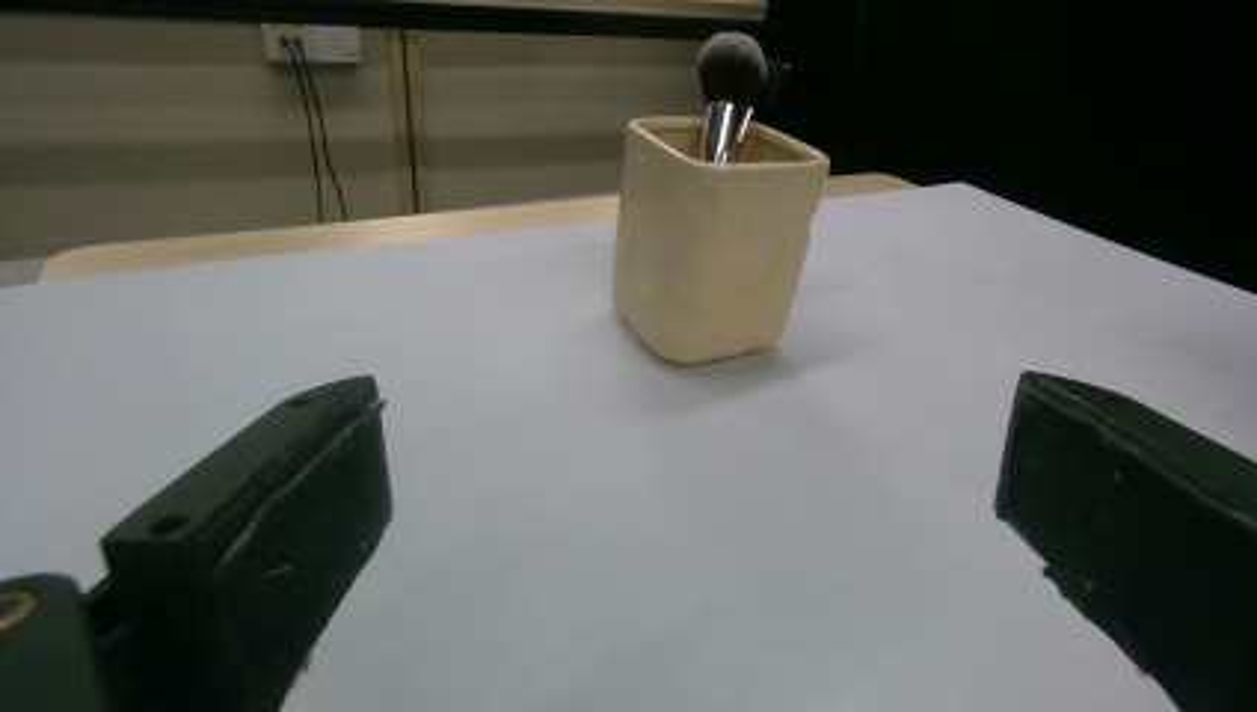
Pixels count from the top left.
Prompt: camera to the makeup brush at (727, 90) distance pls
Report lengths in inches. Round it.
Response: 13in

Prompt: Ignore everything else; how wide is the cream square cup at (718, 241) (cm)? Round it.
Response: 10cm

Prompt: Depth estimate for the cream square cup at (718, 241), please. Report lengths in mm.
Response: 294mm

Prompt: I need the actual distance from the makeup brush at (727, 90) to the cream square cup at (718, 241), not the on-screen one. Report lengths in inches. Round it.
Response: 4in

